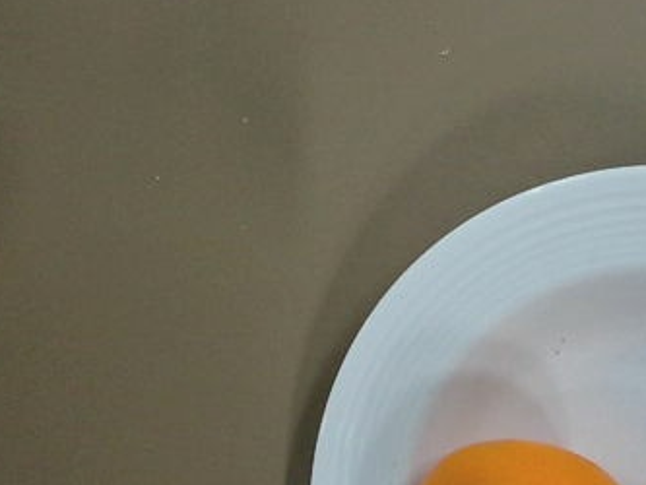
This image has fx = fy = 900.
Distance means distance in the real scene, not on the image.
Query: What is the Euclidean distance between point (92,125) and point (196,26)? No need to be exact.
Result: Around 50 millimeters, point to point.
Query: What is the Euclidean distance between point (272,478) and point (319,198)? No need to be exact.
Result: Around 99 millimeters, point to point.
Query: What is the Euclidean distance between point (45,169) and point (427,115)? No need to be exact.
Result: Around 134 millimeters, point to point.
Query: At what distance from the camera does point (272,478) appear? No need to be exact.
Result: Estimated at 323 millimeters.
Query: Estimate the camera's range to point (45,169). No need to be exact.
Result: Somewhere near 322 millimeters.
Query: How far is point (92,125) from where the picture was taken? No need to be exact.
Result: Its depth is about 321 millimeters.
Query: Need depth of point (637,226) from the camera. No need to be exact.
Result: Around 282 millimeters.
